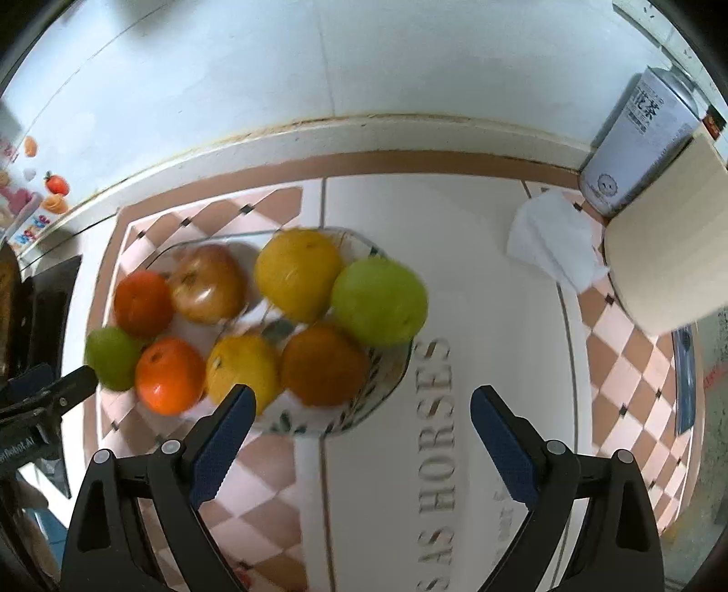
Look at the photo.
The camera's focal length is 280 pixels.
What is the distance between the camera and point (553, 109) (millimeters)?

199mm.

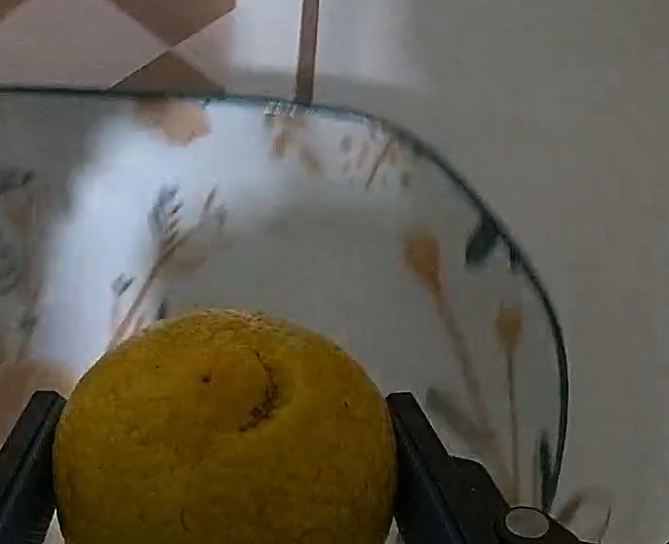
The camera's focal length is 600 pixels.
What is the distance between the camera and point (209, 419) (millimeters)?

80mm.

